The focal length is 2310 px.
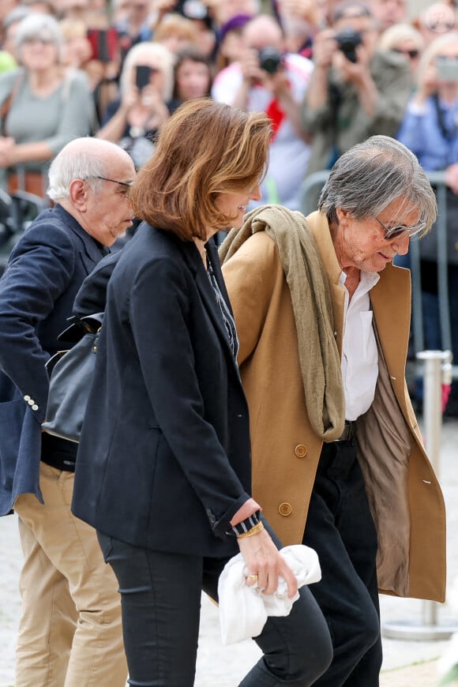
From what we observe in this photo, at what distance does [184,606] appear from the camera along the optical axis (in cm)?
509

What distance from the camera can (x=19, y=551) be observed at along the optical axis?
11.3m

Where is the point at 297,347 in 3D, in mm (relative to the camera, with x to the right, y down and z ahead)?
(181, 11, 6094)

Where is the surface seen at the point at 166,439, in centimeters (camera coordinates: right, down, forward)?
(-14, 21, 497)

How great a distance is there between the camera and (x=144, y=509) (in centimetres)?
499

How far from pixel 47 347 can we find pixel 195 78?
9188 millimetres

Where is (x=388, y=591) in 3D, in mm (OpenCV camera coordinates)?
(467, 729, 6770)

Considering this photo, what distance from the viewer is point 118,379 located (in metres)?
5.09

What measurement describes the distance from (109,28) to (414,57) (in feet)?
12.6

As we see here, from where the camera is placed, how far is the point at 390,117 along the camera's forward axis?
15047 mm

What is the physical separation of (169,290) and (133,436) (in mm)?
348

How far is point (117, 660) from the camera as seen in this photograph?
648 cm

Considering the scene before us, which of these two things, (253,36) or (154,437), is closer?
(154,437)

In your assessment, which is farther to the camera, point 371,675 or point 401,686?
point 401,686

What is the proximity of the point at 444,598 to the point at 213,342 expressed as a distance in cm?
192

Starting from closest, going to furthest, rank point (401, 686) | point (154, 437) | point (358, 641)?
point (154, 437), point (358, 641), point (401, 686)

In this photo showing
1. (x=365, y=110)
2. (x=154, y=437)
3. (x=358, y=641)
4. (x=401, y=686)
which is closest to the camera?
(x=154, y=437)

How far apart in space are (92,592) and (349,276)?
1.16 metres

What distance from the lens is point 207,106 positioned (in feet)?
16.9

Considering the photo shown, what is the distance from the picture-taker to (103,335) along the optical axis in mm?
5230

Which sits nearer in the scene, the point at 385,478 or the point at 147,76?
the point at 385,478

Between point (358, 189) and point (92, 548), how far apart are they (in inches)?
52.5

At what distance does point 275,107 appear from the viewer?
1539 cm
